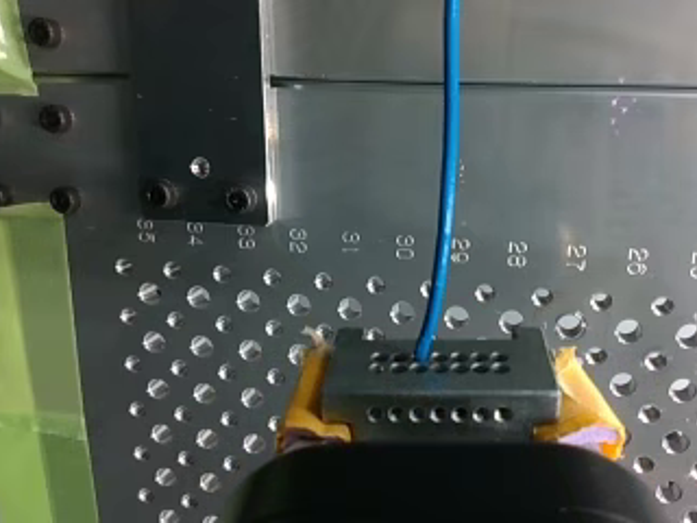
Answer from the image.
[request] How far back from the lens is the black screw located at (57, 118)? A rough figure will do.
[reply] Somewhere near 0.24 m.
